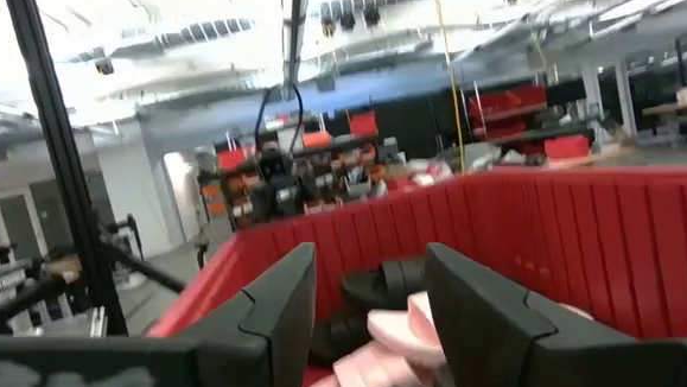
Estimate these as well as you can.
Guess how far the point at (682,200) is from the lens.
0.33 m.

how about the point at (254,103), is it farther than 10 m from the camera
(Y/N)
N.

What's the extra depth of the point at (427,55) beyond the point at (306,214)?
4.55 m.

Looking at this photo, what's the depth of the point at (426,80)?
5.15 m.

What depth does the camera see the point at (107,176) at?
5.09 m.

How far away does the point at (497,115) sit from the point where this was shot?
4.84 m.

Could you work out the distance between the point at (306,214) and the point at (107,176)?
5.46 m.

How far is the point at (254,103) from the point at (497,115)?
3.14 m.

